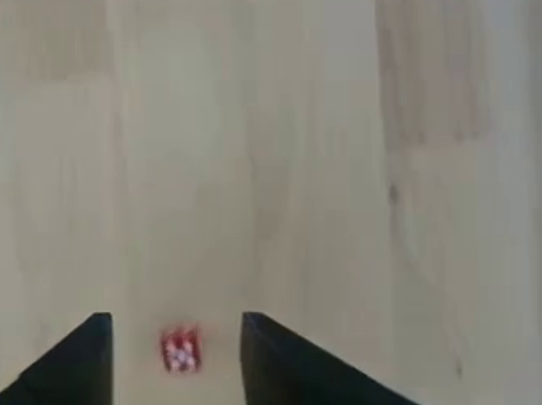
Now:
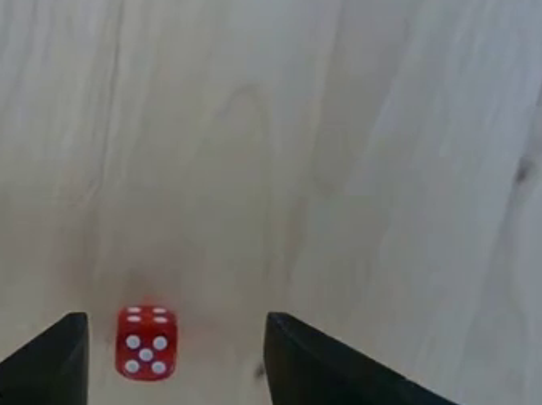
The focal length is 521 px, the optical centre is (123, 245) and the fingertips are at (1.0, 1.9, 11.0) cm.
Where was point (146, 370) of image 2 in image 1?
[183, 367]
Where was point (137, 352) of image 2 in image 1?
[175, 355]
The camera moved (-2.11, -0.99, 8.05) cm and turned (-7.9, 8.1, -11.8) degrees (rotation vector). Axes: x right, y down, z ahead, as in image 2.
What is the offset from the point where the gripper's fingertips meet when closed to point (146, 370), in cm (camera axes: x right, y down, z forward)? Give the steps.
Same point in image 1: (183, 367)
Lens distortion: small
Without the rotation = (183, 367) rotated by (7.9, -8.1, 11.8) degrees = (91, 295)
Shift in y = 295 - 370 = -75 px
Pixels from centre = 295 - 245 = 50 px
Depth = (focal length · move down - pixels from centre · move ahead) / shift = (521 · (-0.99) - 50 · 8.05) / (-75) = (-515.79 - 402.5) / (-75) = -918.29 / (-75) = 12.2 cm
Right of the camera = (x - centre x) · depth / focal length = (146 - 123) · 12.2 / 521 = 0.5 cm
Down from the camera = (y - centre y) · depth / focal length = (370 - 245) · 12.2 / 521 = 2.9 cm
Offset = (right, down, depth) - fingertips = (0.5, 2.9, 12.2) - (1.0, 1.9, 11.0) = (-0.5, 1.0, 1.2) cm
Would closing now pinch that exact spot? maybe
